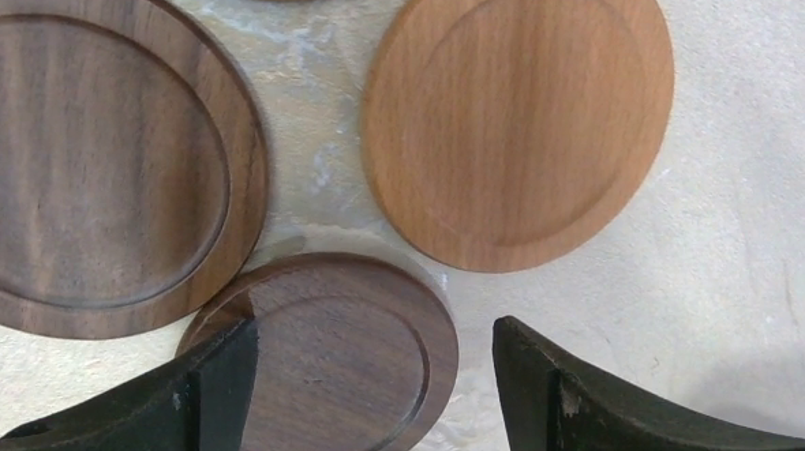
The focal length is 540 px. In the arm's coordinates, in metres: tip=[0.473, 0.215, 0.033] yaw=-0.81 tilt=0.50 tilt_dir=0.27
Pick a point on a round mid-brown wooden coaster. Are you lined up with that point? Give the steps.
Round mid-brown wooden coaster: pixel (358, 341)
Spot straight below the gripper: (365, 309)
Error right in the picture ≈ -0.002 m
Error up in the picture ≈ -0.011 m
Picture right, in the arm's axes = (cos(yaw), sin(yaw)) = (cos(-0.81), sin(-0.81)) = (0.689, -0.724)
Picture up, in the arm's axes = (-sin(yaw), cos(yaw)) = (0.724, 0.689)
Move = error right * picture right + error up * picture up = -0.002 * (0.689, -0.724) + (-0.011) * (0.724, 0.689) = (-0.009, -0.006) m
Goal = tip + move = (0.473, 0.215) + (-0.009, -0.006) = (0.464, 0.209) m
Distance to move = sqrt((-0.009)^2 + (-0.006)^2) = 0.011 m
Lined up (within 0.02 m)? 0.011 < 0.02, so yes
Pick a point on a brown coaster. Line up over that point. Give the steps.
Brown coaster: pixel (100, 181)
Spot straight below the gripper: (365, 309)
Error right in the picture ≈ -0.063 m
Error up in the picture ≈ 0.044 m
Picture right, in the arm's axes = (cos(yaw), sin(yaw)) = (cos(-0.81), sin(-0.81)) = (0.689, -0.724)
Picture up, in the arm's axes = (-sin(yaw), cos(yaw)) = (0.724, 0.689)
Move = error right * picture right + error up * picture up = -0.063 * (0.689, -0.724) + 0.044 * (0.724, 0.689) = (-0.012, 0.076) m
Goal = tip + move = (0.473, 0.215) + (-0.012, 0.076) = (0.461, 0.291) m
Distance to move = sqrt((-0.012)^2 + 0.076^2) = 0.077 m
Lined up already (within 0.02 m)? 0.077 >= 0.02, so no
